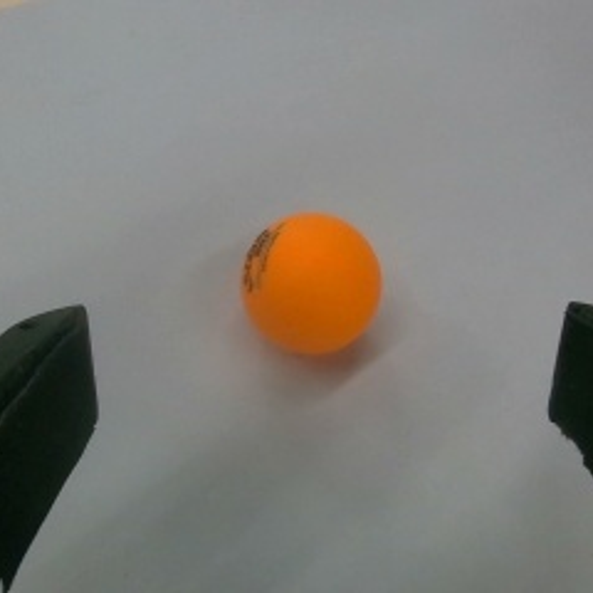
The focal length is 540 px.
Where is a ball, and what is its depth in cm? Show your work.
Pixel: (312, 285)
Edge pixels: (312, 213), (312, 354)
Size in pixels = 354 - 213 = 141 px
Real size ≈ 3.8 cm
Distance = focal length * real size / size in pixels = 540 * 3.8 / 141 = 14.6 cm
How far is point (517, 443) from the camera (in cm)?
15.3
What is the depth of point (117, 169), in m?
0.203
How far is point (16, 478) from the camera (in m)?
0.069
